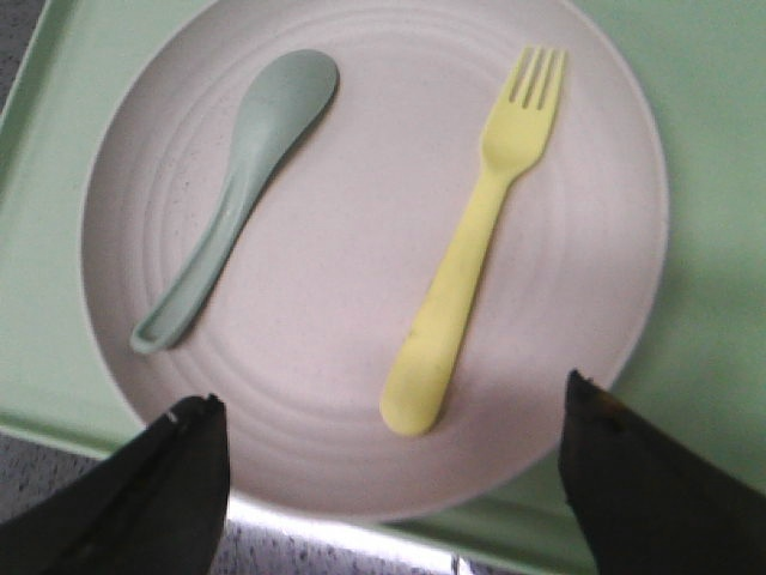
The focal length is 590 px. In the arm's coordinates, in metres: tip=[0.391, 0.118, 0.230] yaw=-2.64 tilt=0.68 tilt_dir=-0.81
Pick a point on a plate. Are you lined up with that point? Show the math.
Plate: pixel (299, 332)
Going straight down, the gripper lands at: (449, 442)
Error right in the picture ≈ -0.060 m
Error up in the picture ≈ 0.044 m
Picture right, in the arm's axes = (cos(yaw), sin(yaw)) = (cos(-2.64), sin(-2.64)) = (-0.877, -0.481)
Picture up, in the arm's axes = (-sin(yaw), cos(yaw)) = (0.481, -0.877)
Move = error right × picture right + error up × picture up = -0.060 × (-0.877, -0.481) + 0.044 × (0.481, -0.877) = (0.074, -0.010) m
Goal = tip + move = (0.391, 0.118) + (0.074, -0.010) = (0.465, 0.108) m
Distance to move = √(0.074² + (-0.010)²) = 0.075 m
Lined up (within 0.02 m)? 0.075 ≥ 0.02, so no
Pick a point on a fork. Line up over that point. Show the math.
Fork: pixel (517, 131)
Going straight down, the gripper lands at: (449, 442)
Error right in the picture ≈ 0.034 m
Error up in the picture ≈ 0.122 m
Picture right, in the arm's axes = (cos(yaw), sin(yaw)) = (cos(-2.64), sin(-2.64)) = (-0.877, -0.481)
Picture up, in the arm's axes = (-sin(yaw), cos(yaw)) = (0.481, -0.877)
Move = error right × picture right + error up × picture up = 0.034 × (-0.877, -0.481) + 0.122 × (0.481, -0.877) = (0.029, -0.123) m
Goal = tip + move = (0.391, 0.118) + (0.029, -0.123) = (0.420, -0.005) m
Distance to move = √(0.029² + (-0.123)²) = 0.126 m
Lined up already (within 0.02 m)? 0.126 ≥ 0.02, so no
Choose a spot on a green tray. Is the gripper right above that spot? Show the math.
Green tray: pixel (692, 376)
Going straight down, the gripper lands at: (449, 442)
Error right in the picture ≈ 0.086 m
Error up in the picture ≈ 0.021 m
Picture right, in the arm's axes = (cos(yaw), sin(yaw)) = (cos(-2.64), sin(-2.64)) = (-0.877, -0.481)
Picture up, in the arm's axes = (-sin(yaw), cos(yaw)) = (0.481, -0.877)
Move = error right × picture right + error up × picture up = 0.086 × (-0.877, -0.481) + 0.021 × (0.481, -0.877) = (-0.065, -0.060) m
Goal = tip + move = (0.391, 0.118) + (-0.065, -0.060) = (0.326, 0.058) m
Distance to move = √((-0.065)² + (-0.060)²) = 0.088 m
Lined up (within 0.02 m)? 0.088 ≥ 0.02, so no
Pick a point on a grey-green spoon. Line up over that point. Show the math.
Grey-green spoon: pixel (283, 102)
Going straight down, the gripper lands at: (449, 442)
Error right in the picture ≈ -0.064 m
Error up in the picture ≈ 0.142 m
Picture right, in the arm's axes = (cos(yaw), sin(yaw)) = (cos(-2.64), sin(-2.64)) = (-0.877, -0.481)
Picture up, in the arm's axes = (-sin(yaw), cos(yaw)) = (0.481, -0.877)
Move = error right × picture right + error up × picture up = -0.064 × (-0.877, -0.481) + 0.142 × (0.481, -0.877) = (0.124, -0.094) m
Goal = tip + move = (0.391, 0.118) + (0.124, -0.094) = (0.515, 0.024) m
Distance to move = √(0.124² + (-0.094)²) = 0.156 m
Lined up already (within 0.02 m)? 0.156 ≥ 0.02, so no
